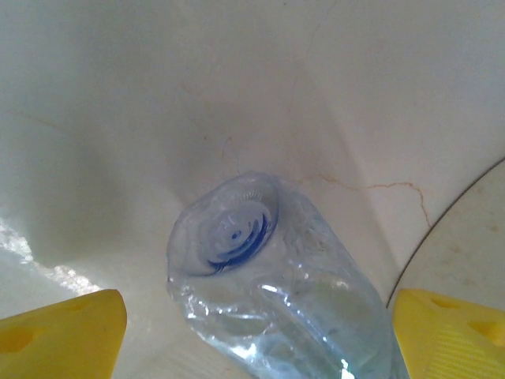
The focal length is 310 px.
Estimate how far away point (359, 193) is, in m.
0.138
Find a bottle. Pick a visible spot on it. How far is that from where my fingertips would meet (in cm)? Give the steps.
Where the fingertips would meet: at (258, 304), depth ≈ 9.4 cm
Bottle: at (265, 282), depth ≈ 11.3 cm
Forward = object depth − fingertip depth = 11.3 − 9.4 = 1.9 cm
Right of the fingertips ≈ 0.3 cm
Down from the fingertips ≈ -0.1 cm
Total distance = √(forward² + right² + down²) = √(1.9² + 0.3² + (-0.1)²) = 1.9 cm
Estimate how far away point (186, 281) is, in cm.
10.9
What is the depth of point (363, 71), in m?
0.113
